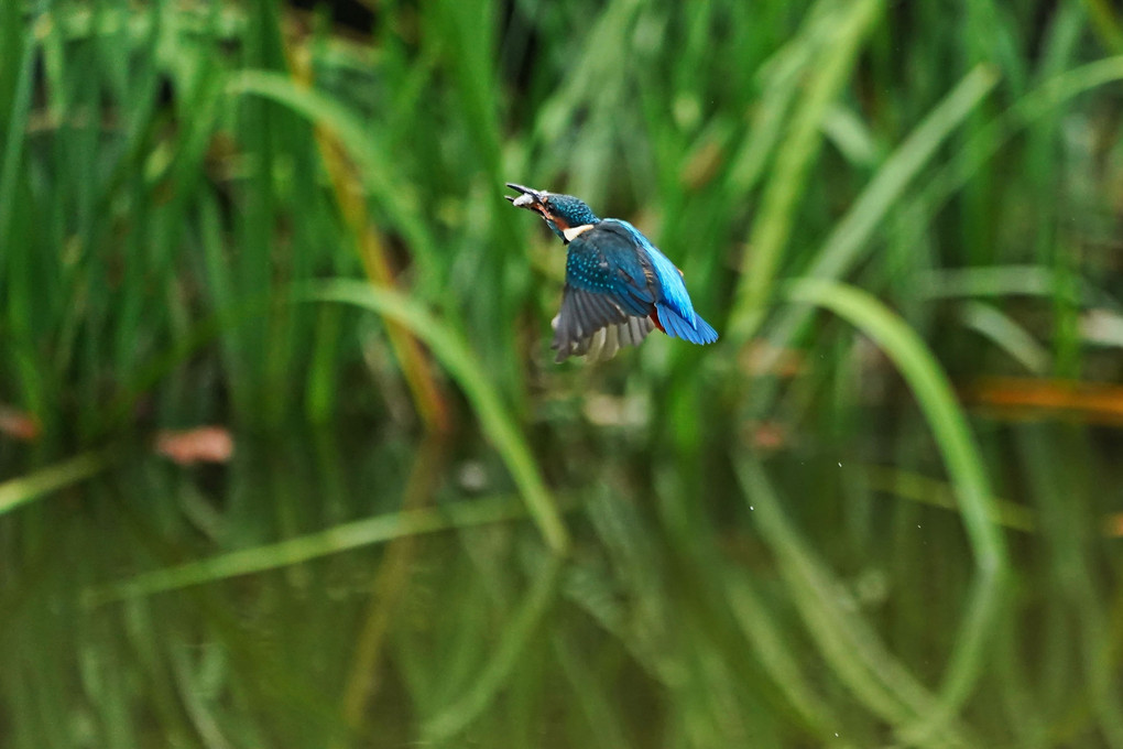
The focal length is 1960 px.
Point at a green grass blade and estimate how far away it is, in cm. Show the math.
Location: (311, 545)
Edge pixels: (88, 596), (515, 502)
Size in pixels = sqrt((515 - 88)^2 + (596 - 502)^2) = 437 px
True size ≈ 29.0 cm
Depth = focal length * true size / size in pixels = 1960 * 29.0 / 437 = 130.1 cm
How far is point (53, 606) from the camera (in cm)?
113.5
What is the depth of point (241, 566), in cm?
124.1
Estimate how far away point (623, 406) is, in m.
1.741
